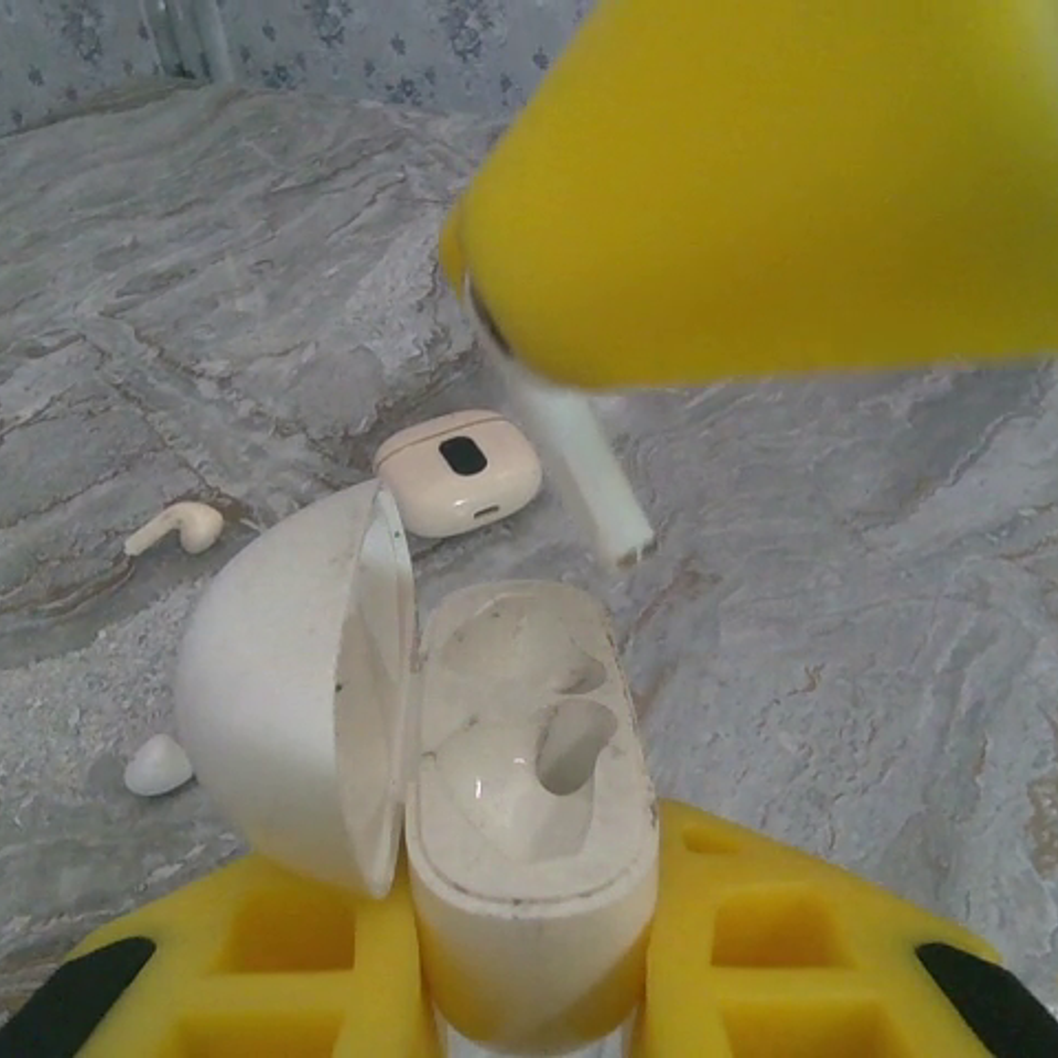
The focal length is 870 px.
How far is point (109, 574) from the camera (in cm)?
28.0
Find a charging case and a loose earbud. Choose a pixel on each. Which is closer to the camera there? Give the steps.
Charging case: at (532, 794), depth ≈ 6.6 cm
Loose earbud: at (173, 525), depth ≈ 28.0 cm
Comparison: 6.6 < 28.0
Closer: charging case
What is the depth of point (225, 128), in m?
0.558
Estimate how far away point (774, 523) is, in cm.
29.4
